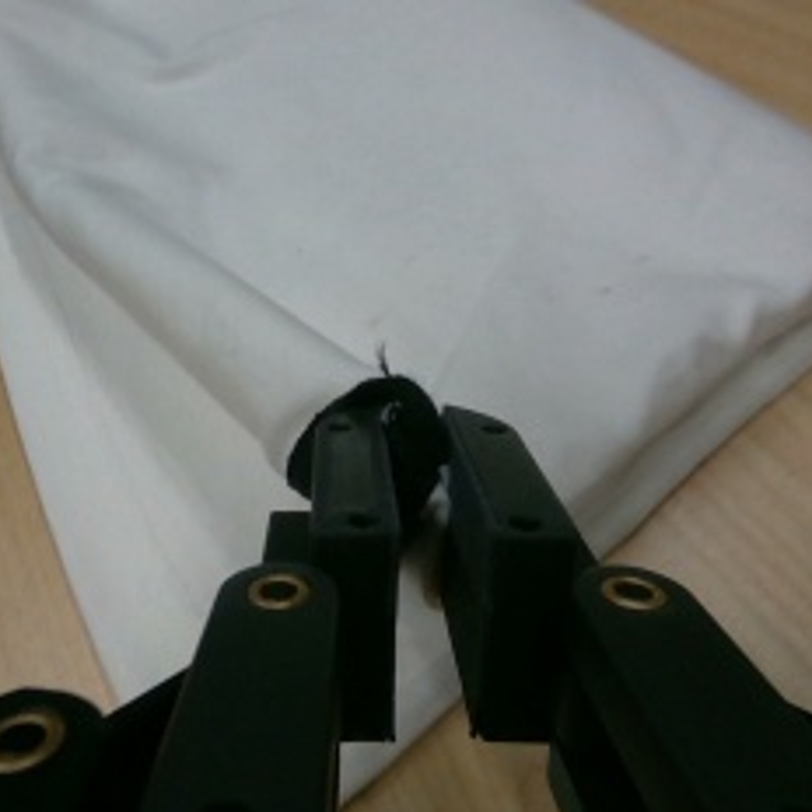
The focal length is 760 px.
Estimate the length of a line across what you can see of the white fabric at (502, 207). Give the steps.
Physical size ≈ 20.5 cm
Opposite edges: (3, 360), (783, 121)
Apparent size = √((783 - 3)² + (360 - 121)²) = 816 px
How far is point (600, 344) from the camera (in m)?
0.15
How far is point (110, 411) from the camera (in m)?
0.18
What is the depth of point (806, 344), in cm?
15.0
